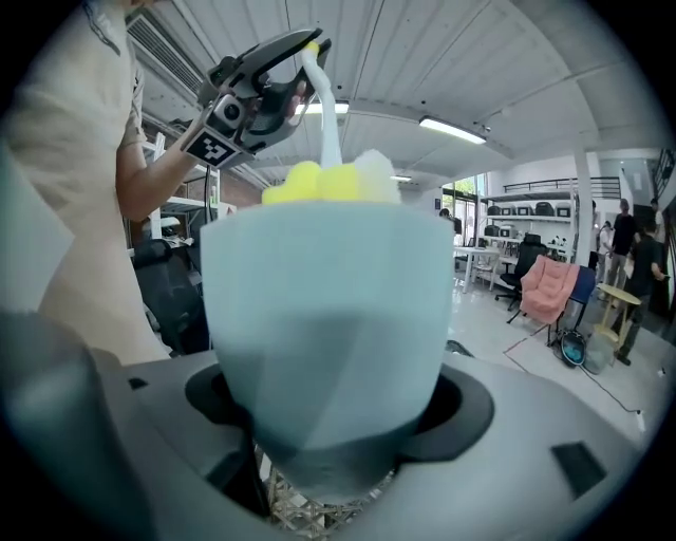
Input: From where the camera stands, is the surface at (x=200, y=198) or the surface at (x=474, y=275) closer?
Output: surface at (x=200, y=198)
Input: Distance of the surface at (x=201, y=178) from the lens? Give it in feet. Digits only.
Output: 5.2
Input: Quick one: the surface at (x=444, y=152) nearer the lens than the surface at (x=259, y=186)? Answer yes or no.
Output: yes
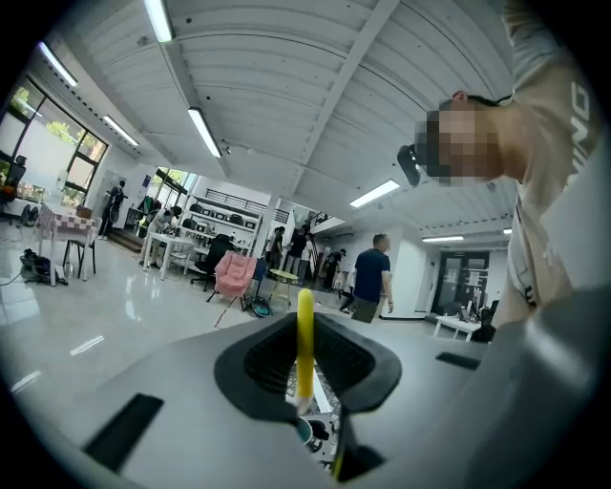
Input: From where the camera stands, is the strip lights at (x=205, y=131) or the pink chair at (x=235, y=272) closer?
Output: strip lights
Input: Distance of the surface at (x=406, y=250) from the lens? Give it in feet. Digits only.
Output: 12.4
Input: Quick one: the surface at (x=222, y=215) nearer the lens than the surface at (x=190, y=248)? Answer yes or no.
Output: no
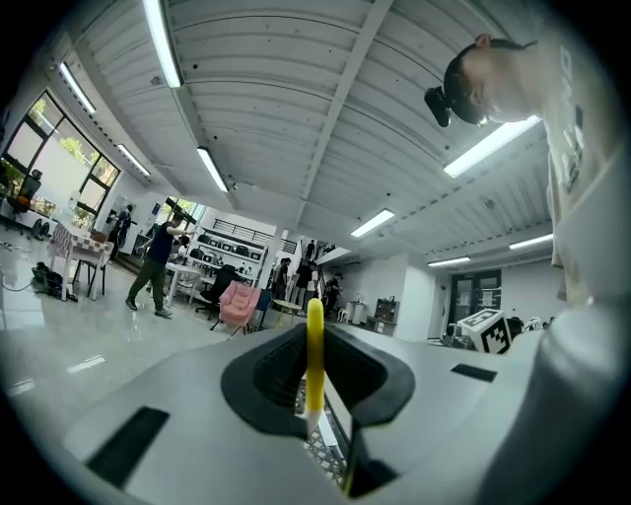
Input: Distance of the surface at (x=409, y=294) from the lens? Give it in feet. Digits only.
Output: 12.3
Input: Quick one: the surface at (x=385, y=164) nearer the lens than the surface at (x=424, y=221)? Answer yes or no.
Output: yes
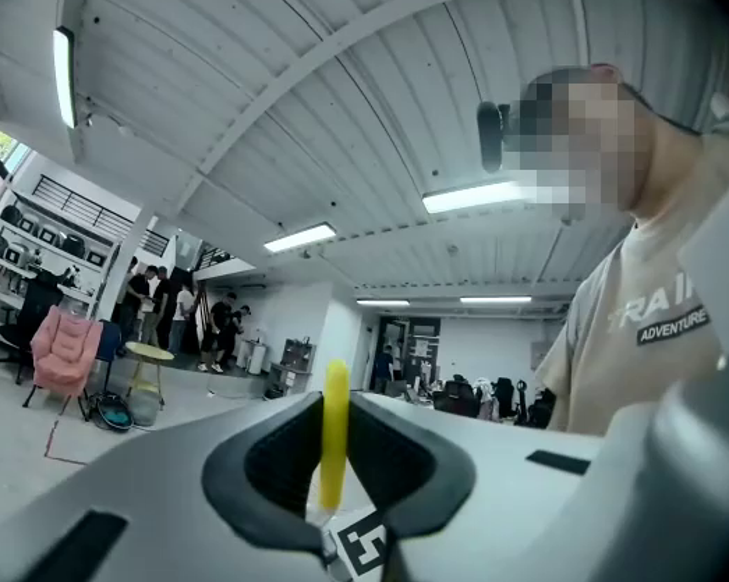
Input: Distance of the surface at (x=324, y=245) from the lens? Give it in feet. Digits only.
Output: 10.9
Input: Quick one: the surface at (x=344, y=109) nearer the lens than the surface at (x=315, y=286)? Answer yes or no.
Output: yes
